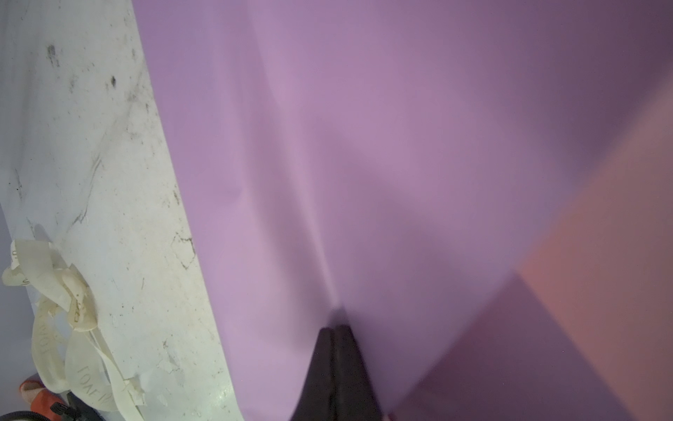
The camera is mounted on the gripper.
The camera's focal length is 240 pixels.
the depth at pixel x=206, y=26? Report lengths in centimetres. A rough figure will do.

10 cm

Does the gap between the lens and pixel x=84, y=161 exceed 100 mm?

yes

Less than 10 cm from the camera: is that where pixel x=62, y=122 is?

no

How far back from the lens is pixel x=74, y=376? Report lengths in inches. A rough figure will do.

10 in

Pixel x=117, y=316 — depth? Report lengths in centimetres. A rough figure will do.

22 cm

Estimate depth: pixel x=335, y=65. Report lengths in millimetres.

74 mm

